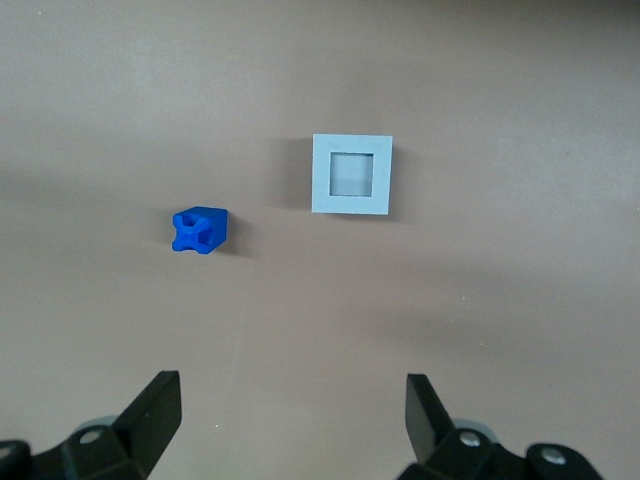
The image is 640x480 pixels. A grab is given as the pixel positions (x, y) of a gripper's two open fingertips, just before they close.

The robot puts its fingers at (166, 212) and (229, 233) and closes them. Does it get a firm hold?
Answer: Yes

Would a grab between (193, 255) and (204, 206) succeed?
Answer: Yes

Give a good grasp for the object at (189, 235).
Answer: [[164, 240], [229, 220]]

